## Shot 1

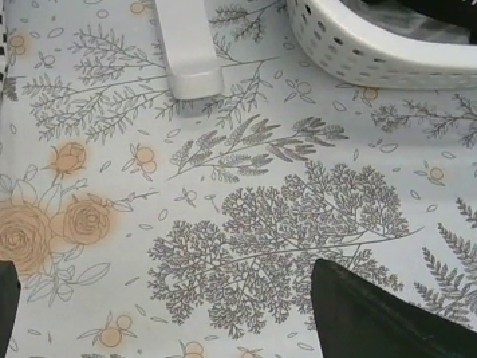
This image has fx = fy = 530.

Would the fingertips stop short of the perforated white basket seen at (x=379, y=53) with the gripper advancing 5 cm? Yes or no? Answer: Yes
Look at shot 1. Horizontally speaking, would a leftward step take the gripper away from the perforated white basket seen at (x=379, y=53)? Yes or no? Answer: Yes
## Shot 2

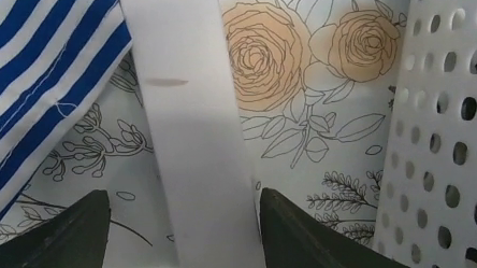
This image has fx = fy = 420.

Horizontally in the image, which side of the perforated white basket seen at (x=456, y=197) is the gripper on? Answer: Left
